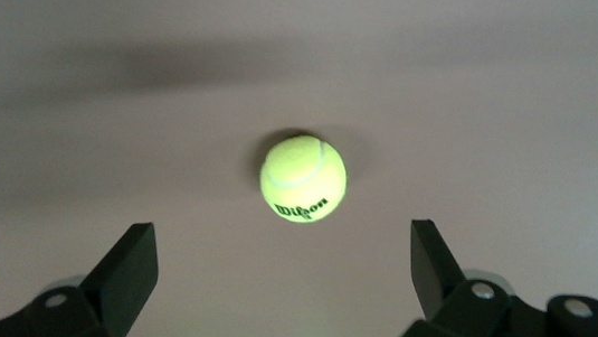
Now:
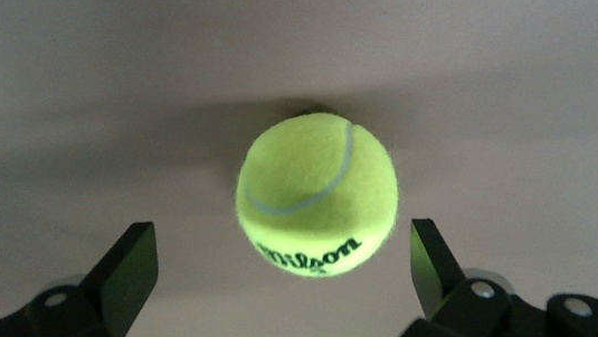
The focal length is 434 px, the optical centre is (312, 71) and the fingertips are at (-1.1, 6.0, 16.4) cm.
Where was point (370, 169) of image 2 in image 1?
[332, 165]
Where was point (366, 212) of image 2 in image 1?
[331, 186]
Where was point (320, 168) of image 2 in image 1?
[308, 164]
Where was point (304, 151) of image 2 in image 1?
[299, 155]
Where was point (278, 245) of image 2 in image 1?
[286, 203]
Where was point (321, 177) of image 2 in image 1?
[308, 169]
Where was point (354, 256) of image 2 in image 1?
[325, 208]
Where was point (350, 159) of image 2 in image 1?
[322, 159]
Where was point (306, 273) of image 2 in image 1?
[300, 219]
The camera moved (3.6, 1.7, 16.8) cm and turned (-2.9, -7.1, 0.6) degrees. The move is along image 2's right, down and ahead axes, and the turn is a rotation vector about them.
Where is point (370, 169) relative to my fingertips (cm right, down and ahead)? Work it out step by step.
Match in image 1: (332, 165)
Lens distortion: small
Corrected for the turn = (332, 165) rotated by (2.9, 7.1, -0.6) degrees = (387, 143)
Parallax in y = 143 - 169 = -26 px
Pixels from centre = 143 - 71 = 72 px
Depth = (focal length * move down - pixels from centre * move ahead) / parallax = (434 * 1.7 - 72 * 16.8) / (-26) = (737.8 - 1209.6) / (-26) = -471.8 / (-26) = 18.1 cm
Right of the camera = (x - centre x) * depth / focal length = (370 - 312) * 18.1 / 434 = 2.4 cm
Down from the camera = (y - centre y) * depth / focal length = (169 - 71) * 18.1 / 434 = 4.1 cm
Offset = (right, down, depth) - fingertips = (2.4, 4.1, 18.1) - (-1.1, 6.0, 16.4) = (3.5, -1.9, 1.7) cm
Between the fingers? no
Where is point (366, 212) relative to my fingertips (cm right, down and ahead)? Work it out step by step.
Match in image 1: (331, 186)
Lens distortion: small
Corrected for the turn = (331, 186) rotated by (2.9, 7.1, -0.6) degrees = (386, 164)
Parallax in y = 164 - 212 = -48 px
Pixels from centre = 164 - 71 = 93 px
Depth = (focal length * move down - pixels from centre * move ahead) / parallax = (434 * 1.7 - 93 * 16.8) / (-48) = (737.8 - 1562.4) / (-48) = -824.6 / (-48) = 17.2 cm
Right of the camera = (x - centre x) * depth / focal length = (366 - 312) * 17.2 / 434 = 2.1 cm
Down from the camera = (y - centre y) * depth / focal length = (212 - 71) * 17.2 / 434 = 5.6 cm
Offset = (right, down, depth) - fingertips = (2.1, 5.6, 17.2) - (-1.1, 6.0, 16.4) = (3.2, -0.4, 0.8) cm
Between the fingers? maybe
